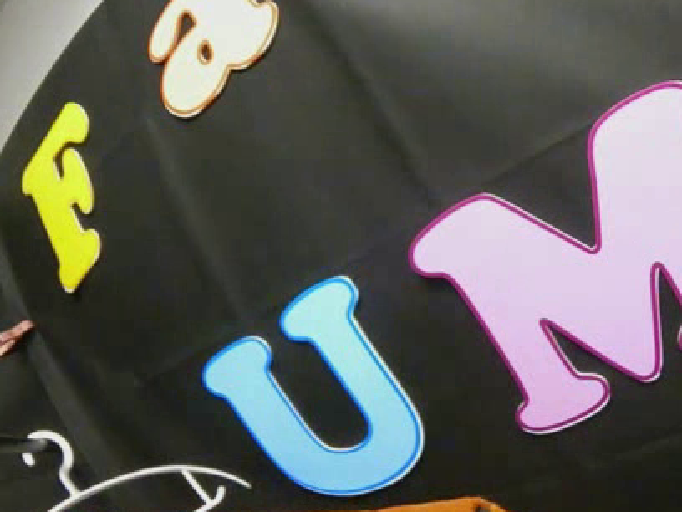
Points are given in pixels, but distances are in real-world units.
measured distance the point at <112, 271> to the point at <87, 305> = 120 millimetres
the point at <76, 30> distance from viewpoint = 951 millimetres
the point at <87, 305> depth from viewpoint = 940 millimetres
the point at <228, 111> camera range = 729 millimetres
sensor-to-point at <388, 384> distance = 632 millimetres
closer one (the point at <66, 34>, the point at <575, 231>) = the point at <575, 231>
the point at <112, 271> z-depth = 889 millimetres
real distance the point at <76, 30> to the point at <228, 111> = 566 millimetres
